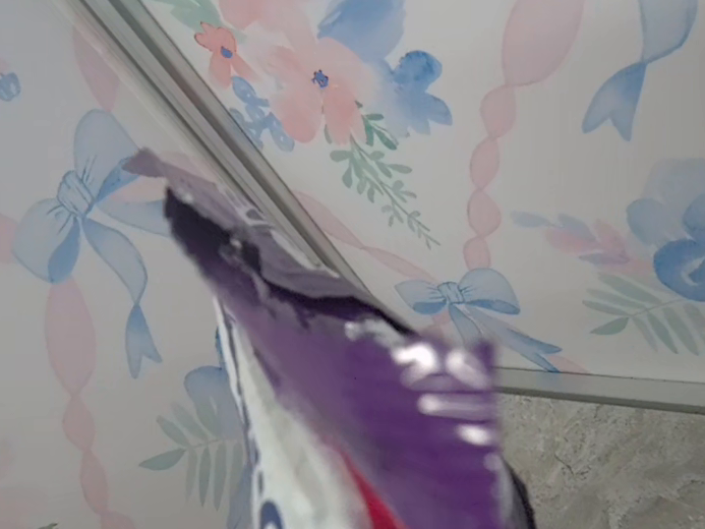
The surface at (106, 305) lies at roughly 58.6 cm from the camera.
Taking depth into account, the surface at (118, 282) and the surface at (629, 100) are 41.8 cm apart.
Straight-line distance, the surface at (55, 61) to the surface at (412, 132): 28.8 cm.
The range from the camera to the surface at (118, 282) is 59.6 cm.
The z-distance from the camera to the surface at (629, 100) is 44.3 cm.
